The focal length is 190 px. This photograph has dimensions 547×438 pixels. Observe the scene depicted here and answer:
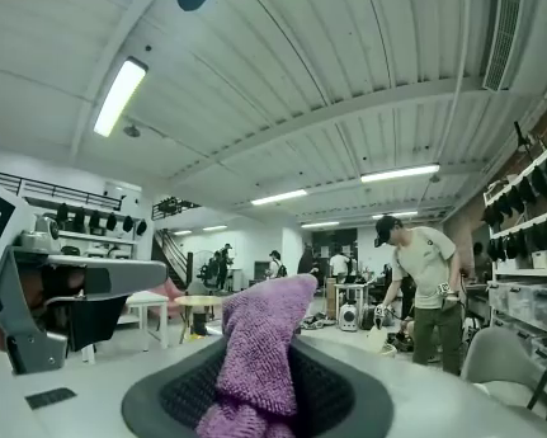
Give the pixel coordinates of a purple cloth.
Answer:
[258,349]

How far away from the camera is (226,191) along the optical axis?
181.99 inches

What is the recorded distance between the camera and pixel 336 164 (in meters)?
3.434

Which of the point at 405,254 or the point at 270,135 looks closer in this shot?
the point at 405,254

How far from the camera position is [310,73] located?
1.717 meters

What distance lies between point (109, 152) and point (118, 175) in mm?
582

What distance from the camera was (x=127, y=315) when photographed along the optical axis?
2512 mm

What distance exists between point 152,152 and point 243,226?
11.691 ft

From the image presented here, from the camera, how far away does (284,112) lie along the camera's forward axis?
2.282 m

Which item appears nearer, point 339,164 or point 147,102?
point 147,102

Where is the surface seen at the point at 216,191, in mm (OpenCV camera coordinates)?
(-1402, -706, 4619)

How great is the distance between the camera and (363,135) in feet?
8.568

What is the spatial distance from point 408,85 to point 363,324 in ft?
11.714

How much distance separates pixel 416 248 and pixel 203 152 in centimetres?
316.8

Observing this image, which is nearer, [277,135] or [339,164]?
[277,135]

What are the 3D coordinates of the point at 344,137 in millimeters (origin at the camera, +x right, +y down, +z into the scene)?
(1041, -1197, 2679)

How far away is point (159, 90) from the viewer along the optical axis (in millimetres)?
1761

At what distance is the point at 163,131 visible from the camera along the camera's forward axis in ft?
7.939
